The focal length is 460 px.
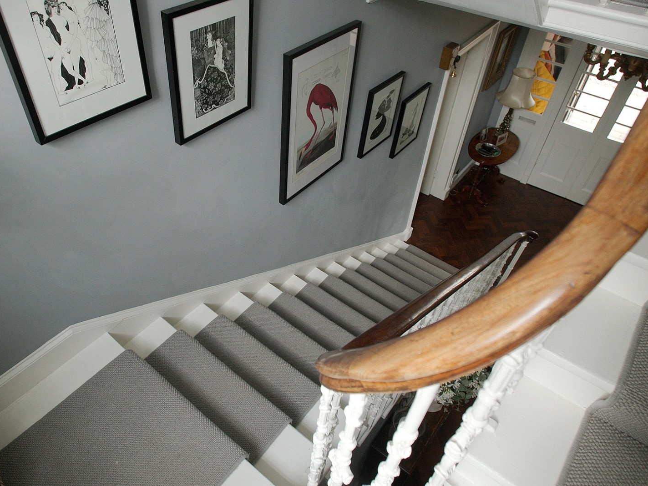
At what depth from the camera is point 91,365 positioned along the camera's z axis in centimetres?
205

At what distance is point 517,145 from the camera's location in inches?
258

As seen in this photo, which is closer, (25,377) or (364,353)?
(364,353)

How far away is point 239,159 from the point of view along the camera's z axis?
94.5 inches

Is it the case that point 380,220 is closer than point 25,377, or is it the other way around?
point 25,377

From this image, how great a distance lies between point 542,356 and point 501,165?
643 cm

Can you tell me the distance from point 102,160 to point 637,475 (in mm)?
1818

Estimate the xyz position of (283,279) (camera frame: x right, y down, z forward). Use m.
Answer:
(-0.31, 0.27, 3.42)

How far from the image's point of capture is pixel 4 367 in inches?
70.7

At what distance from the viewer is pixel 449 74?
437 centimetres

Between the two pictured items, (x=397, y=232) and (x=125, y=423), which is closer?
(x=125, y=423)

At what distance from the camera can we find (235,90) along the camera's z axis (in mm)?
2110

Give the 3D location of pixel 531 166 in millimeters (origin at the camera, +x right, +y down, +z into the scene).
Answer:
(2950, -1091, 6819)

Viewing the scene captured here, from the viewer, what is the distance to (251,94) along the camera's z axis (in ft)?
7.30

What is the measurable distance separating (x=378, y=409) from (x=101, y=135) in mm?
1506

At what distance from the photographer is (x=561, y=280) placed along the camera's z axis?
510 mm

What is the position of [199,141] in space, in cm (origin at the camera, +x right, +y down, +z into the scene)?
(-58, -47, 209)

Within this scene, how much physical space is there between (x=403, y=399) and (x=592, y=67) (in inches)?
197

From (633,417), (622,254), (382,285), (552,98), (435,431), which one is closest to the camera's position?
(622,254)

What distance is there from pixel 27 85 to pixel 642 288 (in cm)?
187

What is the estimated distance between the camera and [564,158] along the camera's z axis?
6483mm

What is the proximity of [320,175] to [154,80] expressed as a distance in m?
1.60

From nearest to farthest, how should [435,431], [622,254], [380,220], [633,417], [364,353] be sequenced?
[622,254]
[364,353]
[633,417]
[435,431]
[380,220]
